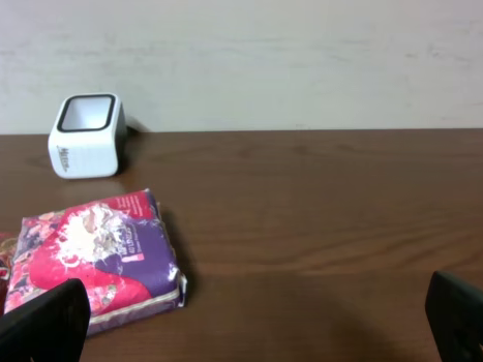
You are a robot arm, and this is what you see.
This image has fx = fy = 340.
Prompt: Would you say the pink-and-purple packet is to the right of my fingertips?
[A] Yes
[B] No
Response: [B] No

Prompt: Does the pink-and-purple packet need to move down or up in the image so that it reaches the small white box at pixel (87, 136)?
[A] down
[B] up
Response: [B] up

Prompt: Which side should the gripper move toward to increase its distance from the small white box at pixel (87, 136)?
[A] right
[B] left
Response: [A] right

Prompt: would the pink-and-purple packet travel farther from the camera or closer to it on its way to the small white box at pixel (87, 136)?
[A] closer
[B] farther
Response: [B] farther

